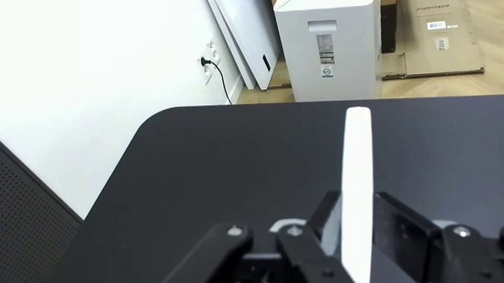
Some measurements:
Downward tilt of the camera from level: 42 degrees
